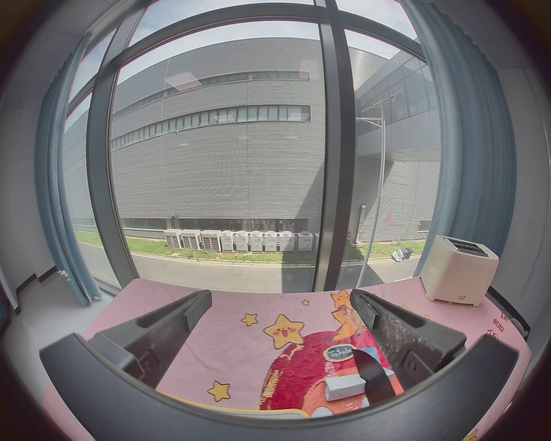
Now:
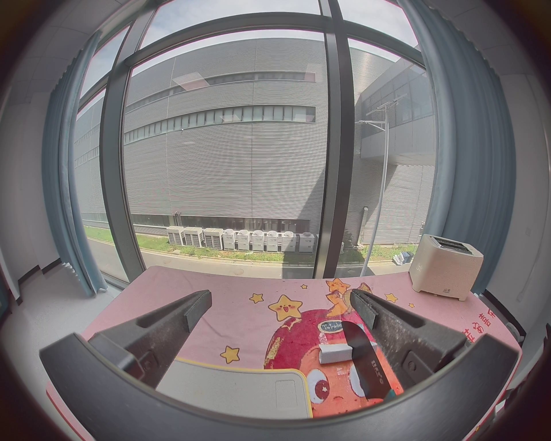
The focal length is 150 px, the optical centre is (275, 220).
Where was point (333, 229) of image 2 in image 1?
[335, 229]
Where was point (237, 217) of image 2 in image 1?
[234, 218]
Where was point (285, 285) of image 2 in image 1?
[283, 301]
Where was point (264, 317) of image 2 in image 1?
[258, 344]
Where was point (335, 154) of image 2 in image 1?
[337, 149]
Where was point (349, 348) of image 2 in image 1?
[363, 381]
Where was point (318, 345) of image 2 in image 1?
[325, 378]
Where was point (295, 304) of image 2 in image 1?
[295, 326]
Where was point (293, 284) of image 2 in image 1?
[292, 300]
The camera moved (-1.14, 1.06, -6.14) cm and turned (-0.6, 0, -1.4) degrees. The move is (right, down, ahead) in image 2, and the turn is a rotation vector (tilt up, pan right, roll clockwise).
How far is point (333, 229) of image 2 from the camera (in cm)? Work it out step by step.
In image 1: (335, 229)
Lens distortion: small
With the camera's turn undone = (335, 229) rotated by (0.6, 0, 1.4) degrees = (335, 229)
Parallax in x = 335 - 333 = 2 px, too small to triangulate
Depth ≈ 67.4 cm
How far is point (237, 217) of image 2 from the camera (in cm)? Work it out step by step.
In image 1: (234, 218)
Lens distortion: small
With the camera's turn undone = (234, 218) rotated by (0.6, 0, 1.4) degrees = (234, 215)
Parallax in x = 234 - 237 = -3 px, too small to triangulate
Depth ≈ 82.4 cm
